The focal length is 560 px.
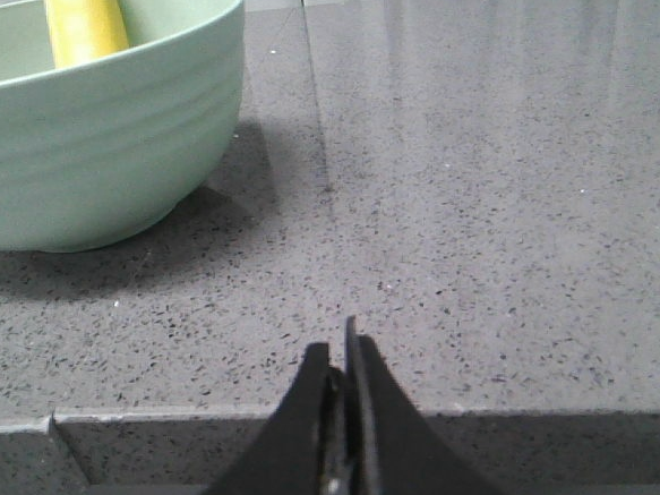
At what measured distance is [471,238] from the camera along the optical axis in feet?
0.826

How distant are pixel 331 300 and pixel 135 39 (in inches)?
8.89

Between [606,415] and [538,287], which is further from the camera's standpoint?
[538,287]

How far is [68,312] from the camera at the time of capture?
24.1cm

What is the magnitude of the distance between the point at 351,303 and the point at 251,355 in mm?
45

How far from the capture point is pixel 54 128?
19.7cm

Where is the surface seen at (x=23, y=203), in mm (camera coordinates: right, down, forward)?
(-118, -17, 216)

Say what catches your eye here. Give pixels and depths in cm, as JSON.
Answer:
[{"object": "green bowl", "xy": [99, 130], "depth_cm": 20.6}, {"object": "banana", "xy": [82, 19], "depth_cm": 30.6}]

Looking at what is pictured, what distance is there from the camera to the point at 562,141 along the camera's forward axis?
319 millimetres

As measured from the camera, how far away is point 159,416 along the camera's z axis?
0.190m

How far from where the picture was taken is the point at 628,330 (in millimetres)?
197

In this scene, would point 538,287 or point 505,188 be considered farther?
point 505,188

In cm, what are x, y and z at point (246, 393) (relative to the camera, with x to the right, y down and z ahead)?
(-2.9, 5.0, 19.3)

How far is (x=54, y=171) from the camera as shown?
209mm

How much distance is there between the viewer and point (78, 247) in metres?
0.261

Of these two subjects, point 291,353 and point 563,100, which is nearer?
point 291,353

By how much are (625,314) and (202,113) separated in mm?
184

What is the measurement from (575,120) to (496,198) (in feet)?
0.349
